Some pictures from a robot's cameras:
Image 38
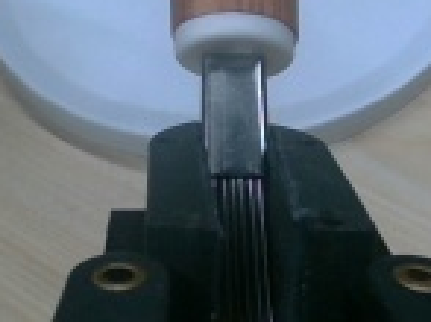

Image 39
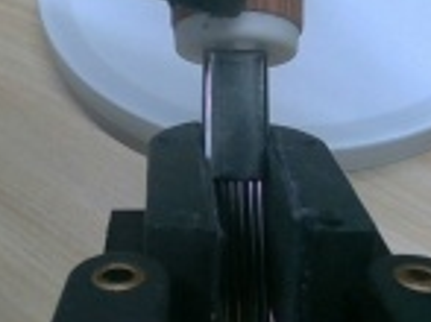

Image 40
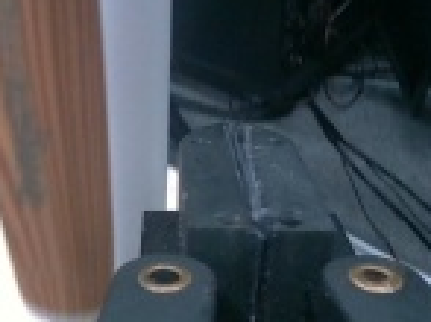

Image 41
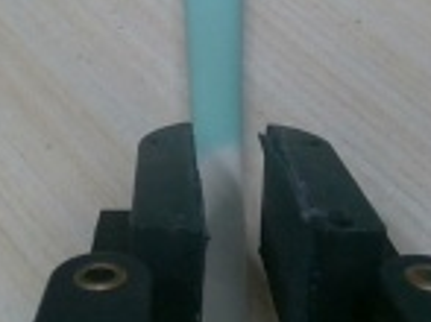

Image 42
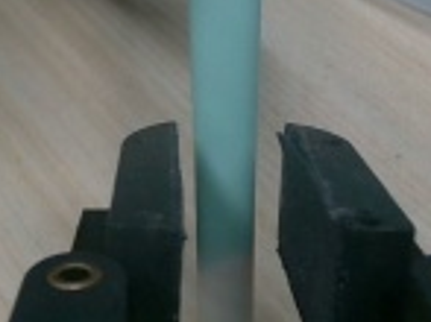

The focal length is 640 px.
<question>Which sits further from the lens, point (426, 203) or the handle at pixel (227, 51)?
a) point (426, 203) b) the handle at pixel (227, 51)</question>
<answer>a) point (426, 203)</answer>
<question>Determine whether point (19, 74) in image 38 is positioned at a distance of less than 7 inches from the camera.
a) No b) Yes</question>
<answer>a) No</answer>
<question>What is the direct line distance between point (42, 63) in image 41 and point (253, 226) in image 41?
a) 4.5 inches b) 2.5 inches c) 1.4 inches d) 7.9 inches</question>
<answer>b) 2.5 inches</answer>
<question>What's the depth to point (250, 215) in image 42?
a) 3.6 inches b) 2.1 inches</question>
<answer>a) 3.6 inches</answer>
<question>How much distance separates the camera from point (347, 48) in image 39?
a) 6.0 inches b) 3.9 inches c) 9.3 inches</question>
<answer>c) 9.3 inches</answer>
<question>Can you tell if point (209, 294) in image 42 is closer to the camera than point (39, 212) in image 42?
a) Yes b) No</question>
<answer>a) Yes</answer>
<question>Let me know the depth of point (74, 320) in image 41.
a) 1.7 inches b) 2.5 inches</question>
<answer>b) 2.5 inches</answer>
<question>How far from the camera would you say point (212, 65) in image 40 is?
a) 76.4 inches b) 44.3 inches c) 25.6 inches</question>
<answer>a) 76.4 inches</answer>
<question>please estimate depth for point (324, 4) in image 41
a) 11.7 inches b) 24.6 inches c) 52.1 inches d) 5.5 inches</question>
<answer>d) 5.5 inches</answer>
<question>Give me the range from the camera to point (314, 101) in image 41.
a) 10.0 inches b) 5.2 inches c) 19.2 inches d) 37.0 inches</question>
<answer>b) 5.2 inches</answer>
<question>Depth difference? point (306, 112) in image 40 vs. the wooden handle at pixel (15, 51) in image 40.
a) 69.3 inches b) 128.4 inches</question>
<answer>a) 69.3 inches</answer>
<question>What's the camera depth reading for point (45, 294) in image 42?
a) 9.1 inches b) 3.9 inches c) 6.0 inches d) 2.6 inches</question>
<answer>d) 2.6 inches</answer>
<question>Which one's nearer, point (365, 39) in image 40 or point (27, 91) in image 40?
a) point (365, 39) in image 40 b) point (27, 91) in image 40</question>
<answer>b) point (27, 91) in image 40</answer>
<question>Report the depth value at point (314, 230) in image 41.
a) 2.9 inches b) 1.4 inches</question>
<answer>a) 2.9 inches</answer>
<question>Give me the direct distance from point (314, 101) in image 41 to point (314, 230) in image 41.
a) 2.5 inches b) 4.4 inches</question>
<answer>a) 2.5 inches</answer>
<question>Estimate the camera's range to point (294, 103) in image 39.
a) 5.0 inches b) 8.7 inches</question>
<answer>b) 8.7 inches</answer>
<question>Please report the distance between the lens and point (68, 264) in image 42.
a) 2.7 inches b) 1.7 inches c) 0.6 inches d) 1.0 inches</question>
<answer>a) 2.7 inches</answer>
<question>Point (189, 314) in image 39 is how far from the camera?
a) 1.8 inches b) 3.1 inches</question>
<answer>b) 3.1 inches</answer>
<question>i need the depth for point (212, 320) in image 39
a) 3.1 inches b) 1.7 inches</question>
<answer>a) 3.1 inches</answer>
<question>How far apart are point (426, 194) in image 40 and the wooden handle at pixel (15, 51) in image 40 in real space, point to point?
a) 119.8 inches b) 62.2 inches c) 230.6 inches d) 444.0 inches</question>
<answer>b) 62.2 inches</answer>
